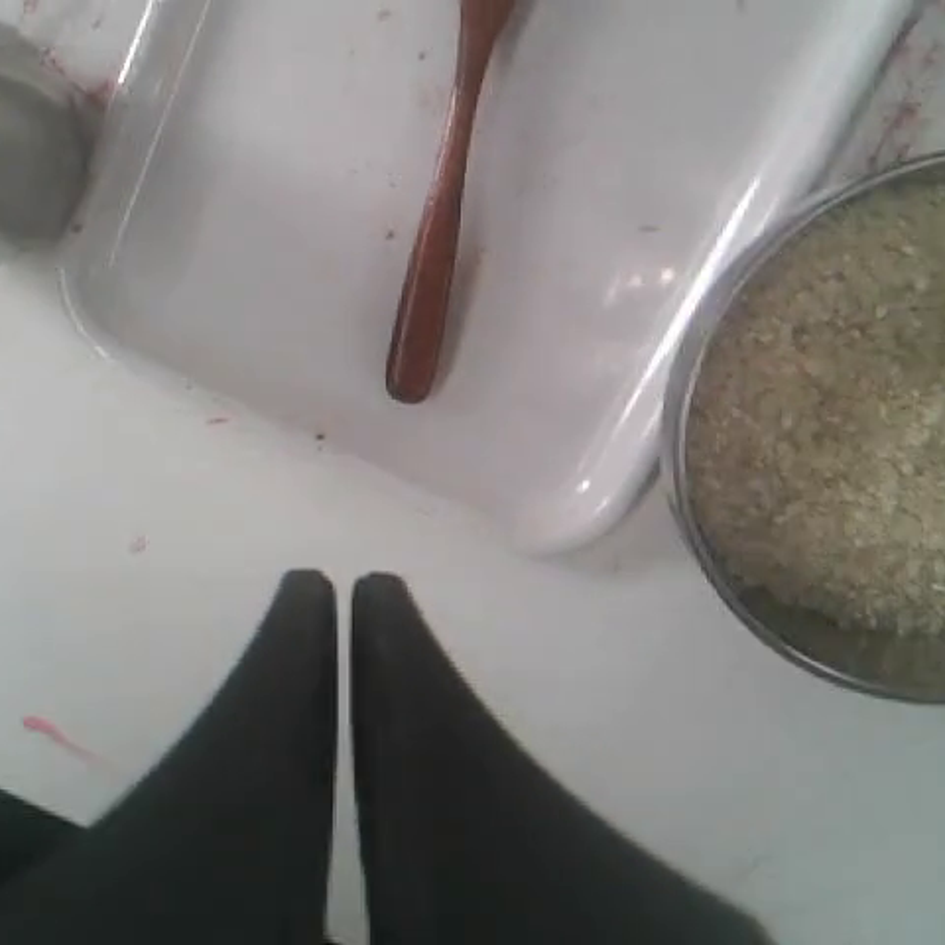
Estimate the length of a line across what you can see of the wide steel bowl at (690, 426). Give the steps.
Actual size ≈ 12.1 cm
Opposite edges: (820, 199), (820, 672)
Size in the image = 672 − 199 = 473 px
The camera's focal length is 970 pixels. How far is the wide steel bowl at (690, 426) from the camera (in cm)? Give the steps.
Depth = focal length × actual size / size in the image = 970 × 12.1 / 473 = 24.8 cm
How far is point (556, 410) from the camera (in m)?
0.304
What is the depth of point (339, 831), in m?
0.329
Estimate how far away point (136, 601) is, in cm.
32.5
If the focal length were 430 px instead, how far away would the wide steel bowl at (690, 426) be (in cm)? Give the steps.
Depth = focal length × actual size / size in the image = 430 × 12.1 / 473 = 11.0 cm
